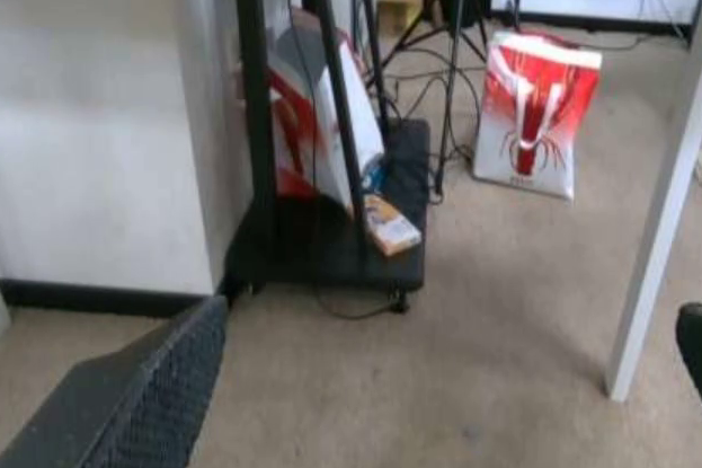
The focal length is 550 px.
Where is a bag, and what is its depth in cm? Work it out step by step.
Position in the image: (542, 78)
Edge pixels: (483, 101), (579, 121)
Apparent size = sqrt((579 - 483)^2 + (121 - 101)^2) = 98 px
True size: about 25.9 cm
Depth = focal length * true size / apparent size = 550 * 25.9 / 98 = 145.4 cm
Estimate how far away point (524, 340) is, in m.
1.147
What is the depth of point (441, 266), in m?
1.309
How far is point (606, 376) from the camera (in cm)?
109.0
